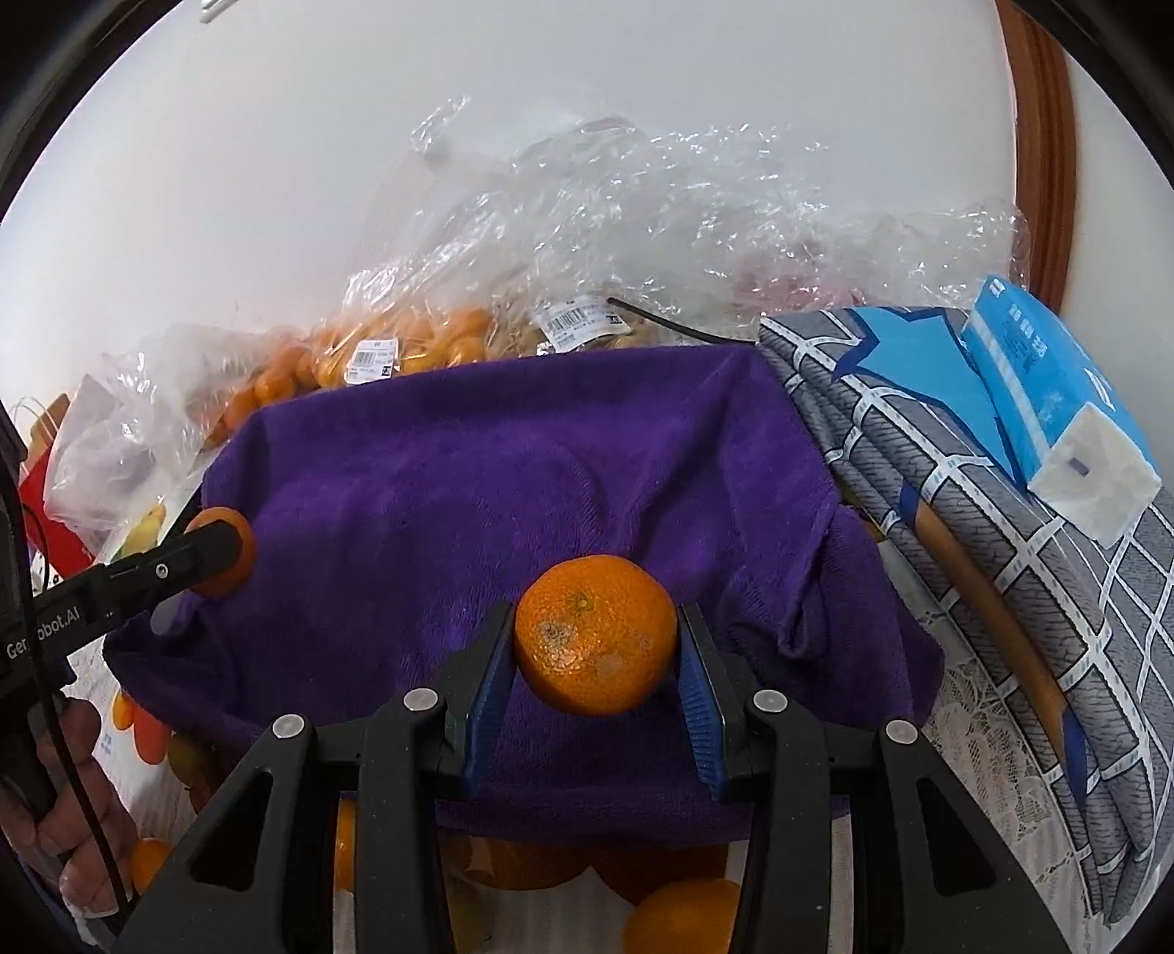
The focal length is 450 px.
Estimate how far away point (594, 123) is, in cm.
26.6
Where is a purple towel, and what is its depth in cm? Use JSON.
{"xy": [405, 505], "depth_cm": 20.6}
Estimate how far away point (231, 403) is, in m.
0.28
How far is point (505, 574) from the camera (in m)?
0.17
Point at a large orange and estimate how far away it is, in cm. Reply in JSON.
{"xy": [596, 624], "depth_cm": 9.7}
